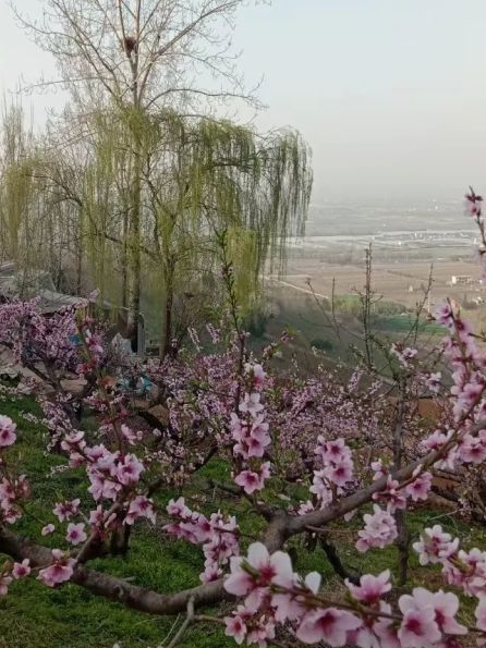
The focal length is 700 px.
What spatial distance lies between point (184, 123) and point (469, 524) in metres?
8.05

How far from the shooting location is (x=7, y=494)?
2432 millimetres

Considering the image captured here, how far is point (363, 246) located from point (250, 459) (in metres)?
4.47

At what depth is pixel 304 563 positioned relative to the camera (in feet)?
17.7

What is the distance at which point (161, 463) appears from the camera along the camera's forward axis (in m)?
5.36

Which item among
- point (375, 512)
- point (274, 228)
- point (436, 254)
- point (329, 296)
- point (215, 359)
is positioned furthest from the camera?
point (274, 228)

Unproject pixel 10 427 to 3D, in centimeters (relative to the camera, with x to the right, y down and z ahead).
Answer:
(-75, 33, 226)

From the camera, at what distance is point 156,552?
16.5ft

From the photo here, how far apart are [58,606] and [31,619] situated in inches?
9.4

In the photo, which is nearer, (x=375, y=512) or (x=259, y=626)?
(x=259, y=626)

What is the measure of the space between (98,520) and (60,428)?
3894mm

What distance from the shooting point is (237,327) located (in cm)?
412

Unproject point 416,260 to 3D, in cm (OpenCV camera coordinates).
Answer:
(165, -61, 660)

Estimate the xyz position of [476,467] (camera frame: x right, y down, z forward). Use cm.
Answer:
(143, 87, 433)

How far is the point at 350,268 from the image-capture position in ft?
23.6

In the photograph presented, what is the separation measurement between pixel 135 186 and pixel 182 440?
22.5 feet

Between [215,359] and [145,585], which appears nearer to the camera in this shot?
[145,585]

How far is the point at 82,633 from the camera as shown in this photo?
3673 millimetres

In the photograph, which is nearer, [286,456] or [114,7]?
[286,456]

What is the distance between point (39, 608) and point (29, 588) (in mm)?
275

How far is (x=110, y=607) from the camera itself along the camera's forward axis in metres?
4.02

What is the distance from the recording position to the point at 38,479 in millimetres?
6050

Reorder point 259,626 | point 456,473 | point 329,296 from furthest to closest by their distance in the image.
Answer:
point 329,296 > point 456,473 > point 259,626
